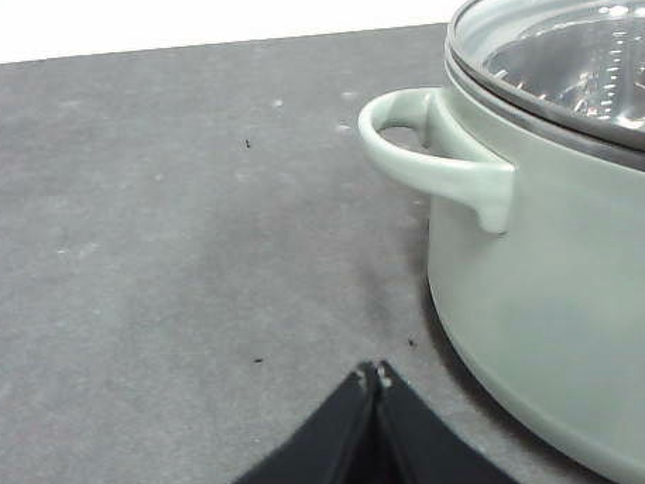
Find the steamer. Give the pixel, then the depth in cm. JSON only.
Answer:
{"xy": [617, 325], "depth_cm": 18.0}

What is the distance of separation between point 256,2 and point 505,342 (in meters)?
0.604

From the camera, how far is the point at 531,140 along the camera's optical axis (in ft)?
0.605

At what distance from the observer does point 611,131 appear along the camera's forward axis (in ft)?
0.535

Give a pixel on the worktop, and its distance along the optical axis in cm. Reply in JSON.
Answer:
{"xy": [123, 268], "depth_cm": 37.9}

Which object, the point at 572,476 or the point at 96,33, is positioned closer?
the point at 572,476

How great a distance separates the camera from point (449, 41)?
240 millimetres

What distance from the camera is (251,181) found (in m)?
0.458

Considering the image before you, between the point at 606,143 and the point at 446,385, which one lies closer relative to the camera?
the point at 606,143

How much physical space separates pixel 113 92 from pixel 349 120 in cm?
23.8

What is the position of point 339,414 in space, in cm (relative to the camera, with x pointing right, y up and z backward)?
(0.3, -2.8, -10.5)

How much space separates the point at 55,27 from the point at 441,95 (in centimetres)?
60.1

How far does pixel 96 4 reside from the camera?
70.8 cm

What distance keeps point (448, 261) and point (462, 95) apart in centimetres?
6.6

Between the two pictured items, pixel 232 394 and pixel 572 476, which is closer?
pixel 572 476

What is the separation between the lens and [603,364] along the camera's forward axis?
0.189 m

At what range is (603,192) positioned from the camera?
169mm

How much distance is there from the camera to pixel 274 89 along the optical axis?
0.608 m

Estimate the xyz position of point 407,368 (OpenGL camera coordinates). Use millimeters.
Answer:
(39, -59, -294)
